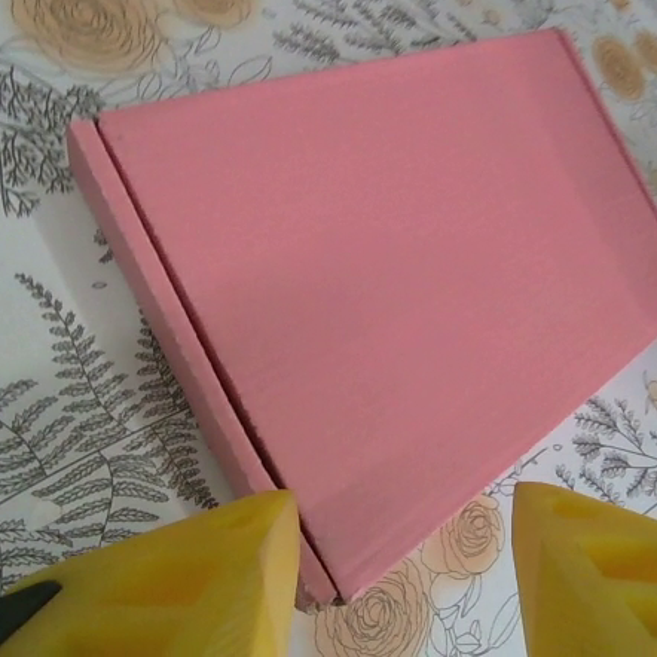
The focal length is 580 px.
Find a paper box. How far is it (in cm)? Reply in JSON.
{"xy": [387, 271], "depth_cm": 16.5}
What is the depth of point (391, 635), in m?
0.168
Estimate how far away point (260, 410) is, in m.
0.137
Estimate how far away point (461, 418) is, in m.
0.164
